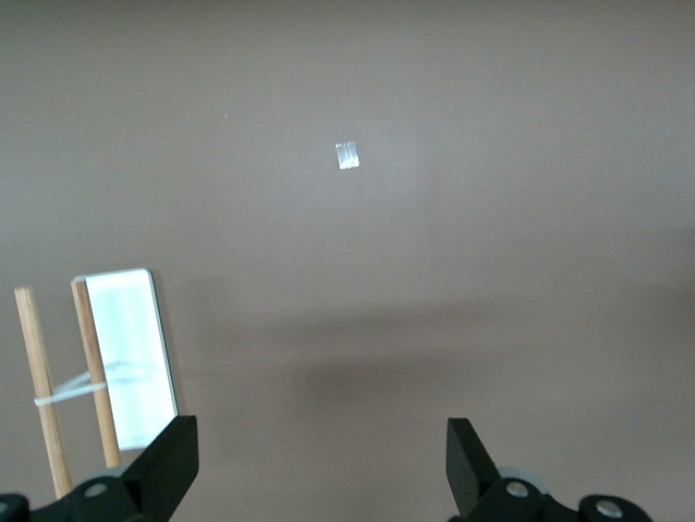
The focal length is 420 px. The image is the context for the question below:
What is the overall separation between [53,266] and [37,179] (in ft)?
0.385

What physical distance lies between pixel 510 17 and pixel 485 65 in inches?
2.49

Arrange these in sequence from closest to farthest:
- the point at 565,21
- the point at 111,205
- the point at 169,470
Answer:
1. the point at 169,470
2. the point at 565,21
3. the point at 111,205

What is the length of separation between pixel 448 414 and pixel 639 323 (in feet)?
0.897

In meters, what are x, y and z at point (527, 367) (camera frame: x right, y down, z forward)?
(0.236, 0.140, 0.547)

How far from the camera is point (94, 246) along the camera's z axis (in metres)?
0.565

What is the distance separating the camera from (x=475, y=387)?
1.814ft

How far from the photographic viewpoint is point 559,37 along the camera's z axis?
1.676 ft

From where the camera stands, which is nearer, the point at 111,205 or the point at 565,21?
the point at 565,21

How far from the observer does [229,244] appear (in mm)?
554

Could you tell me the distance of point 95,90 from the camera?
1.794 feet

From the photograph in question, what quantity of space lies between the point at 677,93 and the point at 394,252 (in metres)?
0.393

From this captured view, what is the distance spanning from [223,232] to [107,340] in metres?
0.222

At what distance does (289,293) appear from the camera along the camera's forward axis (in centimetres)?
55.6

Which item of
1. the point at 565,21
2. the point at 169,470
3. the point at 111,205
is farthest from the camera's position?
the point at 111,205

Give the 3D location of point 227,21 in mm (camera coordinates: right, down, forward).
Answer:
(-151, -300, 530)

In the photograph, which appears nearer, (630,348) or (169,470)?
(169,470)

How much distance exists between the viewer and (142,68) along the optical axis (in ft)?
1.775

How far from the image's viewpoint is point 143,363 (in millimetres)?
574

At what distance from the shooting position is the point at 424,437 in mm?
563

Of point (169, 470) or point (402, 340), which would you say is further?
point (402, 340)

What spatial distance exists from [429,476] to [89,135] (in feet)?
2.104

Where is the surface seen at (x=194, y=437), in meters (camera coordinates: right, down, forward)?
(-0.054, 0.062, 0.148)
